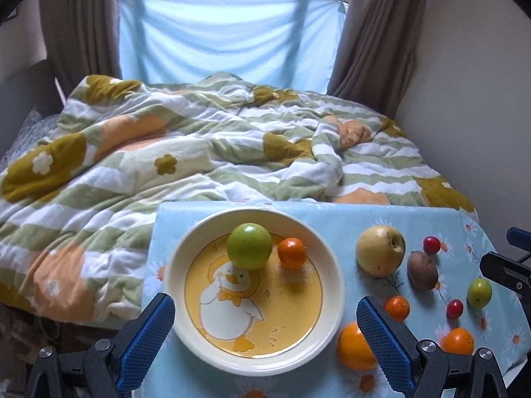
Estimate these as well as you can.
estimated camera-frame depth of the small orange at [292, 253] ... 10.4 inches
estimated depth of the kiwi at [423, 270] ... 11.1 inches
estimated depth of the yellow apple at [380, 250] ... 10.5 inches
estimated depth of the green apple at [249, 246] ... 9.7 inches
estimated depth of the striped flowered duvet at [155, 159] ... 23.2 inches
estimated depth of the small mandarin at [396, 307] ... 9.8 inches
